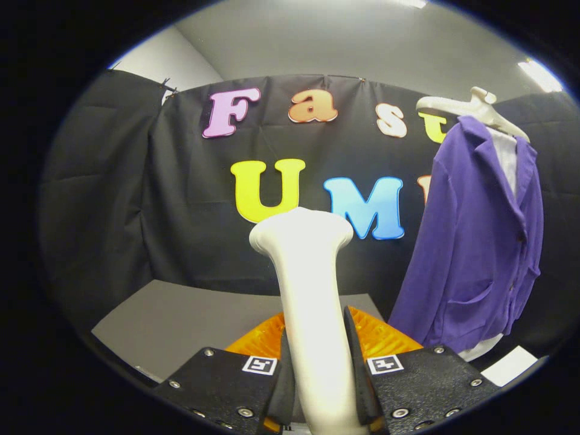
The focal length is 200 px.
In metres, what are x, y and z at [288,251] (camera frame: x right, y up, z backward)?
(-0.001, -0.028, -0.141)

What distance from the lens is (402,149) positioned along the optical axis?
746 millimetres

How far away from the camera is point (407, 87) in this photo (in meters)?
0.755

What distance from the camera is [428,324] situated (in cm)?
25.1

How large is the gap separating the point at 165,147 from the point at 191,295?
77.0 centimetres

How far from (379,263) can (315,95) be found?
0.951 metres

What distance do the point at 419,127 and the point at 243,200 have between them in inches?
36.65

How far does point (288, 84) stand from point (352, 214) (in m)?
0.810

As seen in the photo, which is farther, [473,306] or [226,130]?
[226,130]

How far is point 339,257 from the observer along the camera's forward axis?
787mm

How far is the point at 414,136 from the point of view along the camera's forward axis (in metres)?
0.738

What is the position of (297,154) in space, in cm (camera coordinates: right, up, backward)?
(2.5, 30.4, -80.3)

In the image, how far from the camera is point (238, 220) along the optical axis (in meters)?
0.791

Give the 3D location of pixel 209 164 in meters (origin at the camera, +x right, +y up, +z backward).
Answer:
(-0.351, 0.256, -0.772)

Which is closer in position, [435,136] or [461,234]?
[461,234]

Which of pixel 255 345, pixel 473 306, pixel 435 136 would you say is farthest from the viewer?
pixel 435 136

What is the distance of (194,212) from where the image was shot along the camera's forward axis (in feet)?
2.509

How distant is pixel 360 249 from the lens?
0.779 metres

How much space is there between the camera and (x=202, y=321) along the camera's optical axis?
0.892 ft

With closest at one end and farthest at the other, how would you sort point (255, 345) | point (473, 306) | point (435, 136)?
point (255, 345), point (473, 306), point (435, 136)

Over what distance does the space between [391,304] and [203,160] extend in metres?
1.130

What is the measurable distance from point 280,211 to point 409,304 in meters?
0.626
